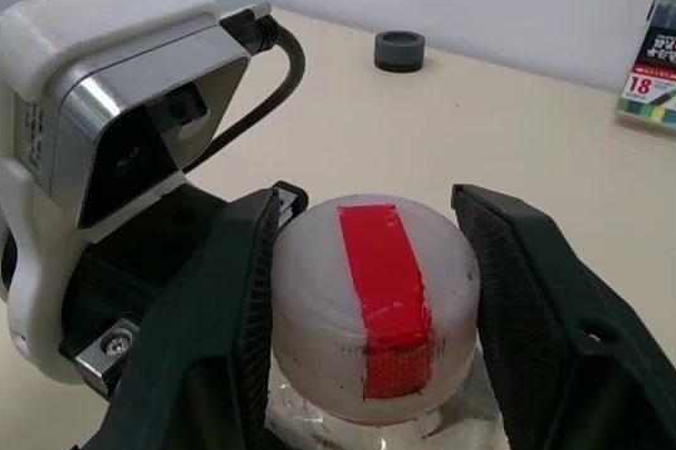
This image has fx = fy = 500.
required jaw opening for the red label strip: 1.0 cm.
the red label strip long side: 3.3 cm.
